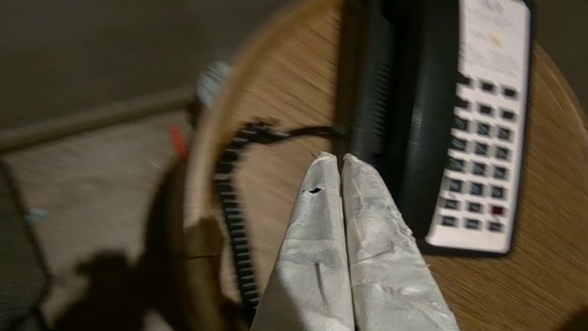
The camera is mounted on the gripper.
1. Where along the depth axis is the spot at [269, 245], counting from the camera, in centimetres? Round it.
32
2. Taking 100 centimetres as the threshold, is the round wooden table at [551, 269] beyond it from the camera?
No
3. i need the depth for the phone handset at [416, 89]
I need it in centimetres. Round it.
30
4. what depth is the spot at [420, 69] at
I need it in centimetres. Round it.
30
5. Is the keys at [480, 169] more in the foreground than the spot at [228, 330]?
No
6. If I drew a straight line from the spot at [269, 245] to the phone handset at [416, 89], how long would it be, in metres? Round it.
0.15
